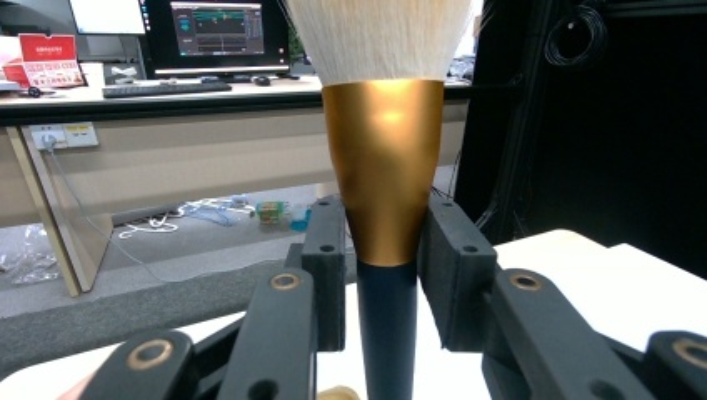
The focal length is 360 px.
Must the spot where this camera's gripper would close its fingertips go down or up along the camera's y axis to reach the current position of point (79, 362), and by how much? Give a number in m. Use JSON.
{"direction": "down", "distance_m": 0.158}

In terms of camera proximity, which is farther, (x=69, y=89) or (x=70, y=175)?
(x=69, y=89)

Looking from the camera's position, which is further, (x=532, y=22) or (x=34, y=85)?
(x=34, y=85)

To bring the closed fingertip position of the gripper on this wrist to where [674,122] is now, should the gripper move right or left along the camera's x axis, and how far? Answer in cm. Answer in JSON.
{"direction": "right", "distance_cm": 79.1}

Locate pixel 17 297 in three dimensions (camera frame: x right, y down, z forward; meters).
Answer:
(-1.296, 0.377, 1.387)

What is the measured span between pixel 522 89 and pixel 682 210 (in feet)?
1.908

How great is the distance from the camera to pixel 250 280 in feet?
5.028

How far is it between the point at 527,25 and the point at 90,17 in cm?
399.2

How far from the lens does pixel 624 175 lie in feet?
3.396

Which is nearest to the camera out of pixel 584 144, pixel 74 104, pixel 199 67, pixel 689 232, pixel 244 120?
pixel 74 104

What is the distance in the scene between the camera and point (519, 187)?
53.89 inches

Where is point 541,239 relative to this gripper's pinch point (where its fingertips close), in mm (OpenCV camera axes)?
(297, 56, 474)

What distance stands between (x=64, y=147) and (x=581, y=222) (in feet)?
5.693

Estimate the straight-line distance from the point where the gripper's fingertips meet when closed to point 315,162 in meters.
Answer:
1.562

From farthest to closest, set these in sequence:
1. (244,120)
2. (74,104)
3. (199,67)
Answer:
1. (199,67)
2. (244,120)
3. (74,104)

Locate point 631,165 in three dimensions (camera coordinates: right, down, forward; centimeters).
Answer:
(78.3, -9.6, 101.0)

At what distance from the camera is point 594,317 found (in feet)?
1.356

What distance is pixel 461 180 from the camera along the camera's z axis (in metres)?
1.435

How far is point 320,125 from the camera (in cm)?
158.3

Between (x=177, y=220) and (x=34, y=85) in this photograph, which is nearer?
(x=34, y=85)

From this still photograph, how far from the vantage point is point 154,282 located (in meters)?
1.496

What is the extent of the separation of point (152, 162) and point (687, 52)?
1.625 metres

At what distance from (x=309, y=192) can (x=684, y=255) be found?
5.843ft

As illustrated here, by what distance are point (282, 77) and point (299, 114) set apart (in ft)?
1.087

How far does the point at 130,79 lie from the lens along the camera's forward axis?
1.513 m

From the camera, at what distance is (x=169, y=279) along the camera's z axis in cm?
152.2

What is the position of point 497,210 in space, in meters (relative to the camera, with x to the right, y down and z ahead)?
(0.573, 0.043, 1.431)
